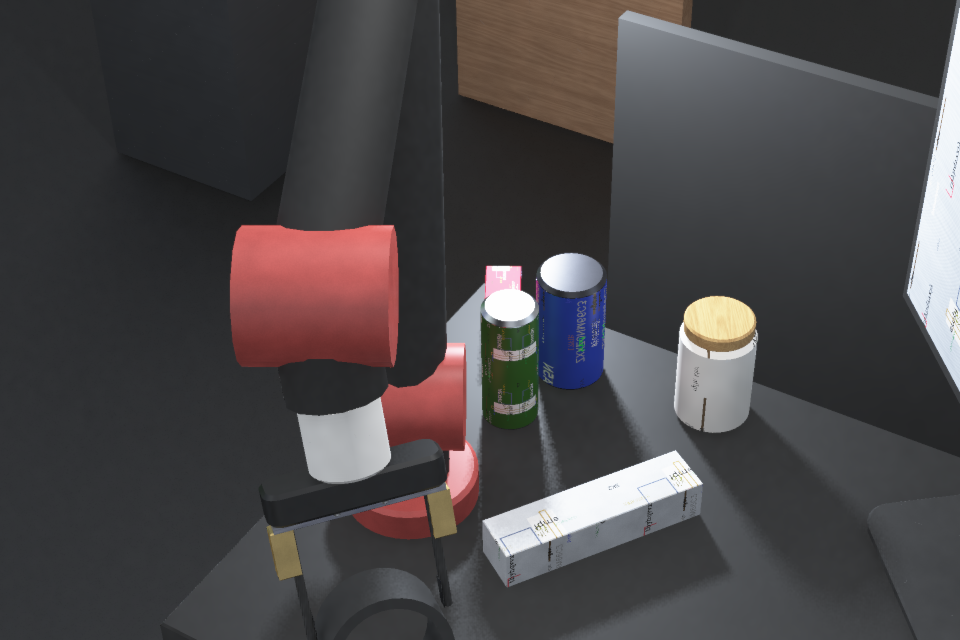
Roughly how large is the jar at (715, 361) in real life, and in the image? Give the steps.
Actual size ~ 12.7 cm
Opposite edges: (707, 431), (723, 297)
Size in the image = sqrt((723 - 707)**2 + (431 - 297)**2) = 135 px
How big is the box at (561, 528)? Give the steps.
Actual size ~ 19.8 cm
Opposite edges: (487, 556), (697, 478)
Size in the image = sqrt((697 - 487)**2 + (556 - 478)**2) = 224 px
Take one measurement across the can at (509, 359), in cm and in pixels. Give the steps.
Actual size ~ 5.2 cm
Opposite edges: (481, 359), (538, 359)
Size in the image = 538 - 481 = 57 px
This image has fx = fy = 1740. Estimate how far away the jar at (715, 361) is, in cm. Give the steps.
Depth = focal length * actual size / size in the image = 1740 * 12.7 / 135 = 163.7 cm
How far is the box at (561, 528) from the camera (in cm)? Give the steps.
Depth = focal length * actual size / size in the image = 1740 * 19.8 / 224 = 153.8 cm
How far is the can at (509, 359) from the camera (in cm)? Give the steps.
Depth = focal length * actual size / size in the image = 1740 * 5.2 / 57 = 158.7 cm
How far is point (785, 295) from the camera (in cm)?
202.0
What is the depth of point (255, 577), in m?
1.506
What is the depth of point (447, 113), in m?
3.335
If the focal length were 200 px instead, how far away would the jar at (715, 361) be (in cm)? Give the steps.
Depth = focal length * actual size / size in the image = 200 * 12.7 / 135 = 18.8 cm
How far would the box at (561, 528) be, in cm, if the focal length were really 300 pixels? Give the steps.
Depth = focal length * actual size / size in the image = 300 * 19.8 / 224 = 26.5 cm
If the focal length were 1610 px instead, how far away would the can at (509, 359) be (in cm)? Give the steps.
Depth = focal length * actual size / size in the image = 1610 * 5.2 / 57 = 146.9 cm
